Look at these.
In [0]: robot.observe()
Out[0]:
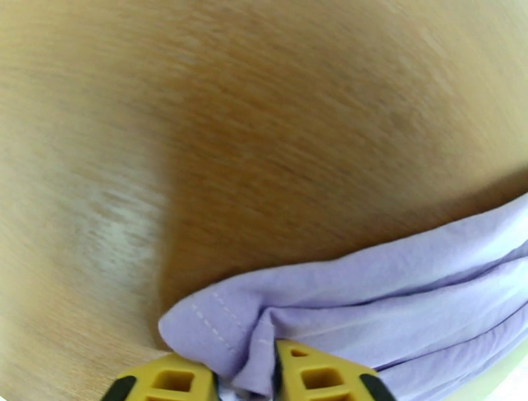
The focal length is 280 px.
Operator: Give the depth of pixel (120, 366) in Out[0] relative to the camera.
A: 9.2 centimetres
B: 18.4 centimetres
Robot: A
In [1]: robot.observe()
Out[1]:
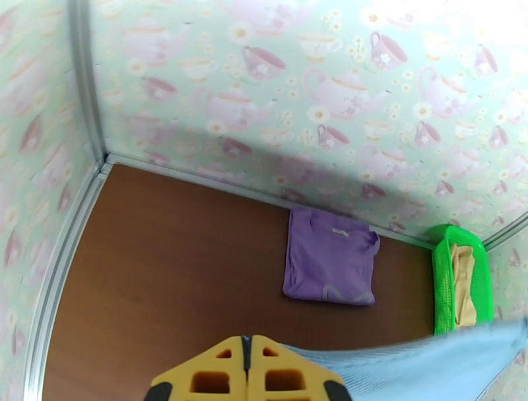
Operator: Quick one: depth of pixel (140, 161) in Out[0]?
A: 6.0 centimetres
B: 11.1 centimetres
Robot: A
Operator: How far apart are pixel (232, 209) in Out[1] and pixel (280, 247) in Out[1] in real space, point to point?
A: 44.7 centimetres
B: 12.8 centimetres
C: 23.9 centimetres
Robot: B
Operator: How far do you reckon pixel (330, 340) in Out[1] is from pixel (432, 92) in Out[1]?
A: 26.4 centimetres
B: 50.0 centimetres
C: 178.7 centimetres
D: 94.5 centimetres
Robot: B
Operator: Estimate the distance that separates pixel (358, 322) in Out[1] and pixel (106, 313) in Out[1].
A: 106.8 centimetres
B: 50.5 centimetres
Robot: B
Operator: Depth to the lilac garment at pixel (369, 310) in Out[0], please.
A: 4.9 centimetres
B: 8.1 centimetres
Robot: B
